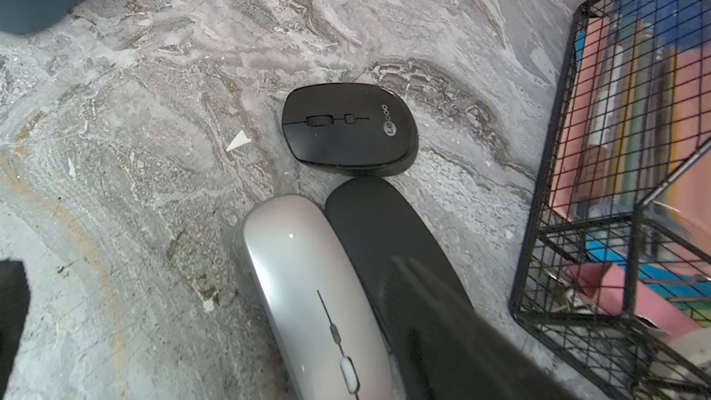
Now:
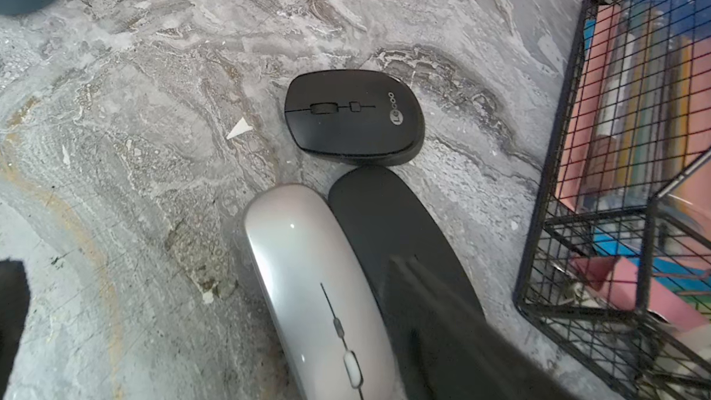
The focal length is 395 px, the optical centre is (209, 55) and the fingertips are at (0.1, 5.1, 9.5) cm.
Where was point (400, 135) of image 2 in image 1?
[394, 145]
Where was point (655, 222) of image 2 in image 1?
[641, 229]
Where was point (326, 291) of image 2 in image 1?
[322, 298]
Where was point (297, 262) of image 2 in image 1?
[295, 270]
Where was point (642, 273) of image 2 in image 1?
[628, 277]
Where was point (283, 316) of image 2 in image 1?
[281, 322]
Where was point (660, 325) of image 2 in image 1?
[649, 330]
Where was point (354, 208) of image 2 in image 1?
[351, 218]
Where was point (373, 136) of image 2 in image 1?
[367, 147]
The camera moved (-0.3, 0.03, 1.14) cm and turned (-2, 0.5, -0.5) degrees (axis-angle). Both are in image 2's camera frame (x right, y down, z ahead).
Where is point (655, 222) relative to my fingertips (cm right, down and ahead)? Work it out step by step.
In image 1: (641, 229)
Lens distortion: small
Without the rotation = (641, 229) rotated by (2, -0.5, 0.5) degrees = (626, 215)
Shift in x = 626 - 655 = -29 px
Pixels from centre = 626 - 209 = 417 px
Depth = (focal length × move right - pixels from centre × move ahead) / shift = (395 × (-0.3) - 417 × 1.14) / (-29) = (-118.5 - 475.38) / (-29) = -593.88 / (-29) = 20.5 cm
Right of the camera ≈ 23.2 cm
Down from the camera ≈ 8.1 cm
Offset = (right, down, depth) - fingertips = (23.2, 8.1, 20.5) - (0.1, 5.1, 9.5) = (23.1, 3.0, 11.0) cm
Is that point where the fingertips would close? no
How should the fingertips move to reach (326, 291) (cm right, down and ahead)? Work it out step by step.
In image 1: (322, 298)
Lens distortion: small
Without the rotation = (322, 298) rotated by (2, -0.5, 0.5) degrees = (314, 280)
Shift in x = 314 - 326 = -12 px
Pixels from centre = 314 - 209 = 105 px
Depth = (focal length × move right - pixels from centre × move ahead) / shift = (395 × (-0.3) - 105 × 1.14) / (-12) = (-118.5 - 119.7) / (-12) = -238.2 / (-12) = 19.8 cm
Right of the camera ≈ 5.9 cm
Down from the camera ≈ 11.1 cm
Offset = (right, down, depth) - fingertips = (5.9, 11.1, 19.8) - (0.1, 5.1, 9.5) = (5.8, 6.0, 10.3) cm
Is that point where the fingertips would close? no
